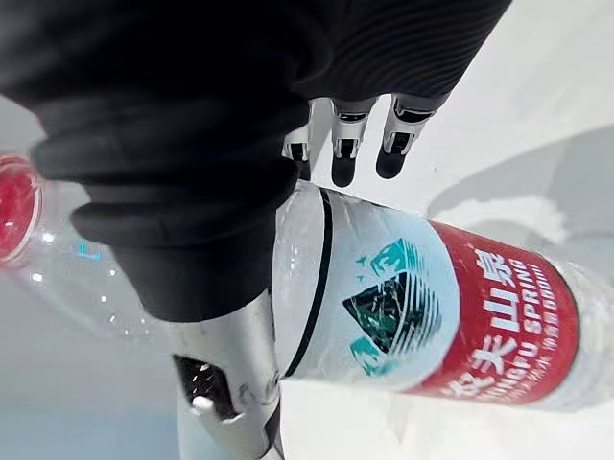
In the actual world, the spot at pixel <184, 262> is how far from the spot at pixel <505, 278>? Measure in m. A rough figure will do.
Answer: About 0.09 m, straight-line.
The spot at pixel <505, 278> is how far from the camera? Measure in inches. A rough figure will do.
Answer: Approximately 3 in.
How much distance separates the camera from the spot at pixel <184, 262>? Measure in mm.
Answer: About 55 mm from the camera.
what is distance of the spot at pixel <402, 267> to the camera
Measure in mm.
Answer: 79 mm or so.
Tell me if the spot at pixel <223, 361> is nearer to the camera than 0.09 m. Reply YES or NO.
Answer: YES
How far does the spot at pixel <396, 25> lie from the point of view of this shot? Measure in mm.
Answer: Maybe 58 mm.
